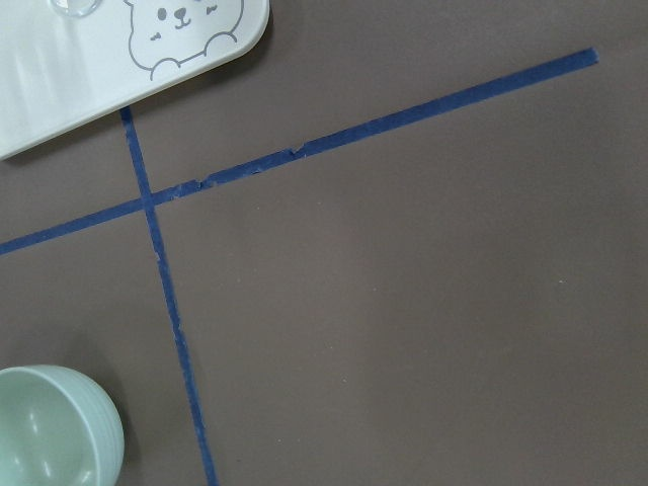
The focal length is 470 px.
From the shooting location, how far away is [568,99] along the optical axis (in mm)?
276

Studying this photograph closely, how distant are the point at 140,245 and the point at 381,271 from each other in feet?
0.652

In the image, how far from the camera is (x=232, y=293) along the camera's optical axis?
355 millimetres

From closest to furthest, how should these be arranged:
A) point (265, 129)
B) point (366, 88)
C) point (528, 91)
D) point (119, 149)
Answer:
1. point (528, 91)
2. point (366, 88)
3. point (265, 129)
4. point (119, 149)

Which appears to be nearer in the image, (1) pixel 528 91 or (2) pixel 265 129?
(1) pixel 528 91

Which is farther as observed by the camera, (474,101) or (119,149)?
(119,149)

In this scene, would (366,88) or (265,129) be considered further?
(265,129)

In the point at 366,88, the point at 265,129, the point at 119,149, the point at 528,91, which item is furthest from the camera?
the point at 119,149

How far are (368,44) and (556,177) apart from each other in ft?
0.484

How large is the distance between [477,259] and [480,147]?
0.071 metres

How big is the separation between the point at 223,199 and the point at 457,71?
0.611ft

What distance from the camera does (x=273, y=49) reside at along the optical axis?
0.333 metres

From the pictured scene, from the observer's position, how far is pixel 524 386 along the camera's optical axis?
0.293m

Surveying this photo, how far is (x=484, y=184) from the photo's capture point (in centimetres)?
29.3

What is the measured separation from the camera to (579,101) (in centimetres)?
27.4

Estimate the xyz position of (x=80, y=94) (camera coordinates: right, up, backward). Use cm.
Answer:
(-20.3, 12.2, -38.7)

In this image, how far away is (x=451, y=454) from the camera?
30.9 centimetres

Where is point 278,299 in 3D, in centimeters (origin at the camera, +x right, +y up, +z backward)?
(-3.4, -4.2, -34.3)

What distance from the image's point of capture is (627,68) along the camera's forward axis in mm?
265

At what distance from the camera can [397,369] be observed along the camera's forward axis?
1.044 feet

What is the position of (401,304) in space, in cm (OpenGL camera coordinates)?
(5.1, -4.2, -31.4)

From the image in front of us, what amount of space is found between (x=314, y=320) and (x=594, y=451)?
19.2 centimetres

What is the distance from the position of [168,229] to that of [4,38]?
0.238 meters
